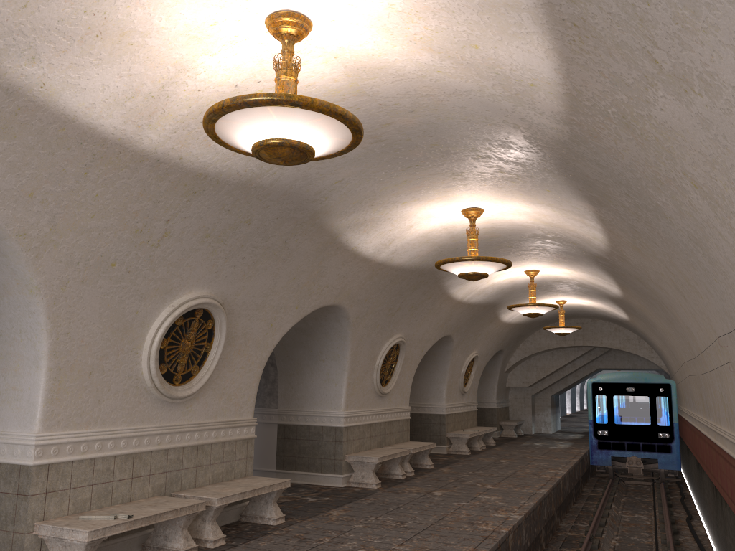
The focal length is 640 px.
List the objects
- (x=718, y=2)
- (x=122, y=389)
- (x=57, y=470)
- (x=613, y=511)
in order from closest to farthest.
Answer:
(x=718, y=2), (x=57, y=470), (x=122, y=389), (x=613, y=511)

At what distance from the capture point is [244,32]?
13.9 feet

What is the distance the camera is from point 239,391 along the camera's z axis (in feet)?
26.3

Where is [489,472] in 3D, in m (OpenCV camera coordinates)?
(2.42, 3.92, 12.68)

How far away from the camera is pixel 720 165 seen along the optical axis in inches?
119

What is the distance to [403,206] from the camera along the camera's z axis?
26.4 feet

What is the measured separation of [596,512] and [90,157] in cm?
1200

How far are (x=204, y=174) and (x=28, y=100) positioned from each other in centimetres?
175

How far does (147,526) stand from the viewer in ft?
21.3

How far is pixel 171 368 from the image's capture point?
7.25 m

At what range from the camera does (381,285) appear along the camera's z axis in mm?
10254

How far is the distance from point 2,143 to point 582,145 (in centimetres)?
411

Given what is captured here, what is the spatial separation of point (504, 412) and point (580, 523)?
9.79 meters

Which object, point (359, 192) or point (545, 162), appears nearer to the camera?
point (545, 162)

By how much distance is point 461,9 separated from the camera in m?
3.59

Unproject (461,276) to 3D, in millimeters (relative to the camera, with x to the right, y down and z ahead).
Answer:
(1227, 14, 8340)

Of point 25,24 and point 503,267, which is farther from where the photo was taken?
point 503,267

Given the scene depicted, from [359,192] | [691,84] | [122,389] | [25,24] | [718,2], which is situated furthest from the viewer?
[359,192]

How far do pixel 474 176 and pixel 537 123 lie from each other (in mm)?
2222

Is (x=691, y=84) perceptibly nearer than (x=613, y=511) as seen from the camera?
Yes

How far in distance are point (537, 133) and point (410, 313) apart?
285 inches

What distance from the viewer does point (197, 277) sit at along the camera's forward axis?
21.9 ft

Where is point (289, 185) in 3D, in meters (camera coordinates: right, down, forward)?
(-0.80, -0.92, 6.53)
